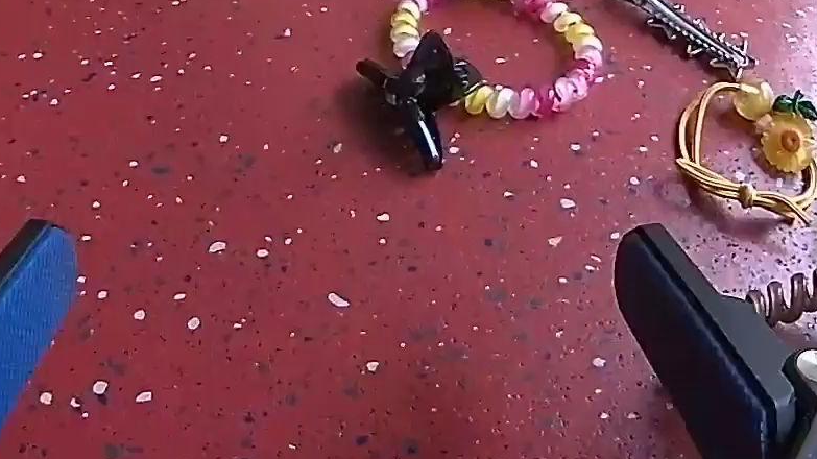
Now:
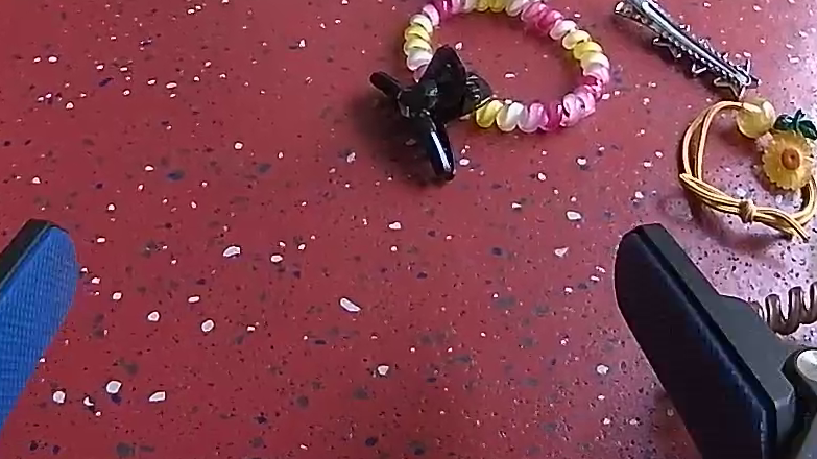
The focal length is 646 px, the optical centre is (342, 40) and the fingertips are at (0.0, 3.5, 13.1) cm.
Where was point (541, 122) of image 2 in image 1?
[532, 108]
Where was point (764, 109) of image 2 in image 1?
[762, 89]
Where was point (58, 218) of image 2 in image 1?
[47, 217]
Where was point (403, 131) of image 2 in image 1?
[391, 121]
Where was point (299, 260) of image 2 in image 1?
[286, 254]
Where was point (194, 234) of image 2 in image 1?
[180, 230]
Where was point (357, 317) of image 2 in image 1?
[346, 312]
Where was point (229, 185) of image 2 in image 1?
[214, 179]
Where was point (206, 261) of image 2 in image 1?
[192, 257]
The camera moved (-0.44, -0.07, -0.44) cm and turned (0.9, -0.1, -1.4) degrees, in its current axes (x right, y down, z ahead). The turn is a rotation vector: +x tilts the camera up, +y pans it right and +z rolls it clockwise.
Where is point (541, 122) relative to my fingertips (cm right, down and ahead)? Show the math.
Match in image 1: (532, 108)
Lens distortion: small
With the camera's turn undone = (532, 108) rotated by (-0.9, 0.1, 1.4) degrees = (532, 123)
Parallax in x = 532 - 541 = -9 px, too small to triangulate
Depth by eye ≈ 19.0 cm
Right of the camera ≈ 6.1 cm
Down from the camera ≈ 2.5 cm
From the fingertips = (right, down, depth) - fingertips = (6.1, 2.5, 19.0) - (0.0, 3.5, 13.1) = (6.1, -1.0, 5.9) cm
Between the fingers? no
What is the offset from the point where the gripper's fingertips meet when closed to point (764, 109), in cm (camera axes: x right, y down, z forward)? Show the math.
Match in image 1: (762, 89)
Lens distortion: too large to triangulate
Depth by eye ≈ 17.8 cm
Right of the camera ≈ 13.8 cm
Down from the camera ≈ 2.2 cm
From the fingertips = (right, down, depth) - fingertips = (13.8, 2.2, 17.8) - (0.0, 3.5, 13.1) = (13.8, -1.3, 4.7) cm
Between the fingers? no
